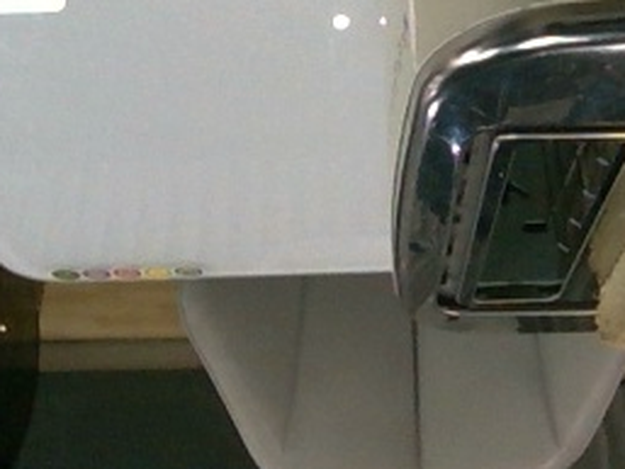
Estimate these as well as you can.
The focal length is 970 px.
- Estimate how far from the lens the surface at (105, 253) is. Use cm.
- 85 centimeters
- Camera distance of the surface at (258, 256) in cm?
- 85 centimeters
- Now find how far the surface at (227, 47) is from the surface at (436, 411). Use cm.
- 60 centimeters
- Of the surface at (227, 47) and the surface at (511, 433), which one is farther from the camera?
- The surface at (511, 433)
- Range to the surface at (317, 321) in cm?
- 105 centimeters
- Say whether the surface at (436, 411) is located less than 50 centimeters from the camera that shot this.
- No
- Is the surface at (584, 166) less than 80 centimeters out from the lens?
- Yes
